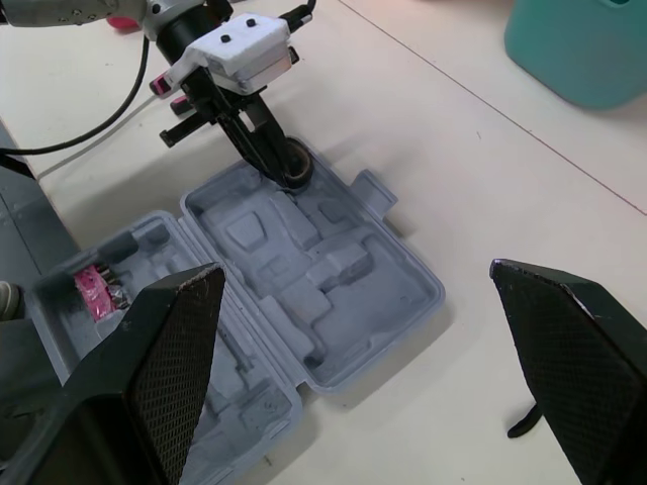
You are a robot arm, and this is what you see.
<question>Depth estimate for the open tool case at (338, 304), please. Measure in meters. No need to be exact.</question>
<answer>0.30 meters</answer>
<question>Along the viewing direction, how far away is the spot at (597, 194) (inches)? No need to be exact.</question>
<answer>14 inches</answer>
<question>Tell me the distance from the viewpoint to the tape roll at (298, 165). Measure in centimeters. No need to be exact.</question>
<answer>33 centimeters</answer>
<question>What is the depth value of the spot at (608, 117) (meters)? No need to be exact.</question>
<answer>0.40 meters</answer>
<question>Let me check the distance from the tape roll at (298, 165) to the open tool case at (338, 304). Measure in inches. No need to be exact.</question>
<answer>5 inches</answer>
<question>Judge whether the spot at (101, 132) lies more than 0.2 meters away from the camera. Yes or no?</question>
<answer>yes</answer>
